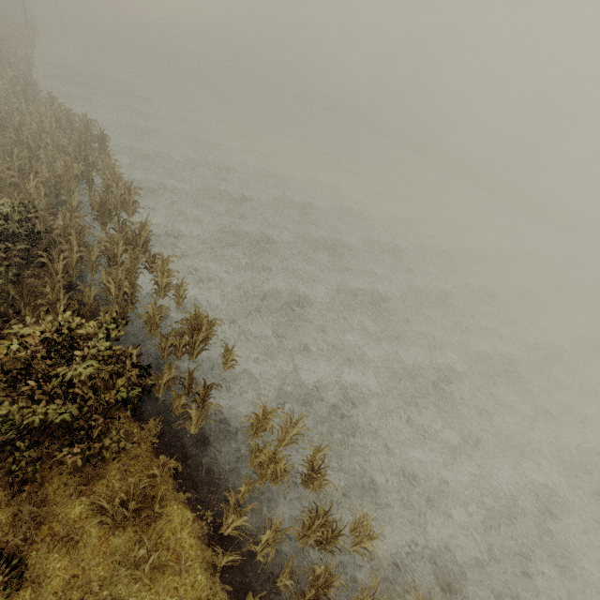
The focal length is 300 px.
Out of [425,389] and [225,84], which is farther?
[225,84]

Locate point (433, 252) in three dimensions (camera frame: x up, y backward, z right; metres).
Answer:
(3.68, -23.34, 10.40)

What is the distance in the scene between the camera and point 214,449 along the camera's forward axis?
8.09 m

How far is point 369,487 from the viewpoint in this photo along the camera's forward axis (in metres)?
8.66

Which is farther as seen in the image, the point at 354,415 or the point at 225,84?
the point at 225,84

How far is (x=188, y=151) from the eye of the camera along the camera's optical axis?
77.6 ft

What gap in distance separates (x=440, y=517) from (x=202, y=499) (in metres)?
6.70

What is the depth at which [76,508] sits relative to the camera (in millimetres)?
6352

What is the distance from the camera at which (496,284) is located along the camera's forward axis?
886 inches

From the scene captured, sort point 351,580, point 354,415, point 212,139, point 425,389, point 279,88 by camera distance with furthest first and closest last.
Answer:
point 279,88
point 212,139
point 425,389
point 354,415
point 351,580

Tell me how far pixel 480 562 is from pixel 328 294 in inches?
420

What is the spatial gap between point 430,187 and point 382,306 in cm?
3328

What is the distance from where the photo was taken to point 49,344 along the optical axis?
5.98 m

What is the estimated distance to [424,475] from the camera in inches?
372

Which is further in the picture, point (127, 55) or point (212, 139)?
point (127, 55)

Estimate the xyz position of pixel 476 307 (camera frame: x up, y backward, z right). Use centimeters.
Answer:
(-44, -1889, 1113)

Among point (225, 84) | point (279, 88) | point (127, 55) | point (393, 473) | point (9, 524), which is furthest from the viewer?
point (279, 88)

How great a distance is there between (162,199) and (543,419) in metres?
21.8

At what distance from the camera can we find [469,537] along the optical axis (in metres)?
8.49

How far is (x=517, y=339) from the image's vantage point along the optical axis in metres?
17.5
